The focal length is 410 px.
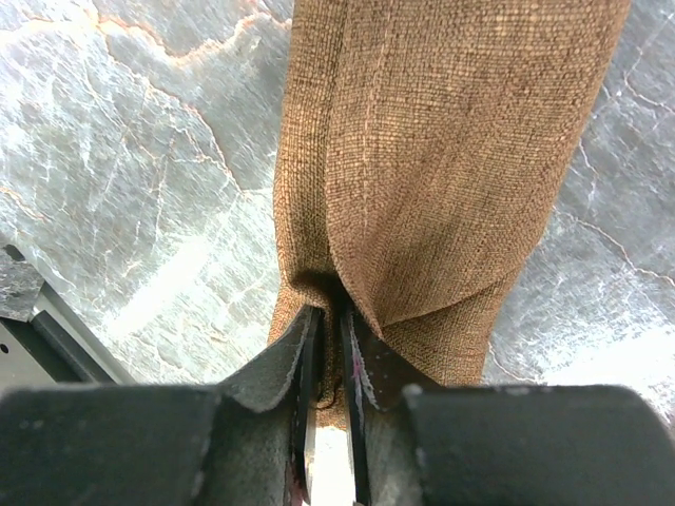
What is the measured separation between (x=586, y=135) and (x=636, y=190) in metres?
0.021

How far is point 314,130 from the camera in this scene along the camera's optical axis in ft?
0.354

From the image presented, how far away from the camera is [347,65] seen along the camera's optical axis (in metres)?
0.103

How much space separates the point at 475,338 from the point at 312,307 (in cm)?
5.3

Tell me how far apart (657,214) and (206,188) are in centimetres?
14.8

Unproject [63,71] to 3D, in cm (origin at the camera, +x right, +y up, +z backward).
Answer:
(-10.7, 7.2, -16.0)

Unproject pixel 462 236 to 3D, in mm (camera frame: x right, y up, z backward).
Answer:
(35, 5, -115)

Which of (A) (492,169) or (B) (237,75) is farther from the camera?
(B) (237,75)

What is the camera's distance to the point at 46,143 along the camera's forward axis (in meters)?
0.176

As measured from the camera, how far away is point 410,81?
101 millimetres

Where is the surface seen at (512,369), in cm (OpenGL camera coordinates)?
(6.3, -4.1, -14.5)

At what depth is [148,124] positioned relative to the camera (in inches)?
6.18

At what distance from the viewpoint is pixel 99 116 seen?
6.40 inches

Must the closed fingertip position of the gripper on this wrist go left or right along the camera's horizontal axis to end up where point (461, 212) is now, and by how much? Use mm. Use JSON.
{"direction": "right", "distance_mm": 36}

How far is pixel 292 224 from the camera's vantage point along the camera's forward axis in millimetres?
118

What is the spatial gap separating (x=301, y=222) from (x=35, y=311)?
187 mm

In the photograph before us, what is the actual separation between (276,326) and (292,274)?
3.8cm

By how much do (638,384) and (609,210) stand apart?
60 millimetres

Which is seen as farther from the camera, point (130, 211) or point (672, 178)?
point (130, 211)

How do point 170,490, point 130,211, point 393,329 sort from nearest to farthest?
point 170,490, point 393,329, point 130,211

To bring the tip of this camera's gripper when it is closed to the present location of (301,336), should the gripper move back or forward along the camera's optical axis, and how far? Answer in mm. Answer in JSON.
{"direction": "back", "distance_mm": 40}

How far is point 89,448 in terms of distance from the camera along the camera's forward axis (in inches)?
1.22

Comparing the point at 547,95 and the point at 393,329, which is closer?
the point at 547,95

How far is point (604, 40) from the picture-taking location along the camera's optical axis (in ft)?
0.334

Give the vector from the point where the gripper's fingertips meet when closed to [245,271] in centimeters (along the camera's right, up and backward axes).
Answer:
(-3.5, 1.4, -1.8)

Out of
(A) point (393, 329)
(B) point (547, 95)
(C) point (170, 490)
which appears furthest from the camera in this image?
(A) point (393, 329)

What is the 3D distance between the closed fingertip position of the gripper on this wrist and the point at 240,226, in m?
0.048
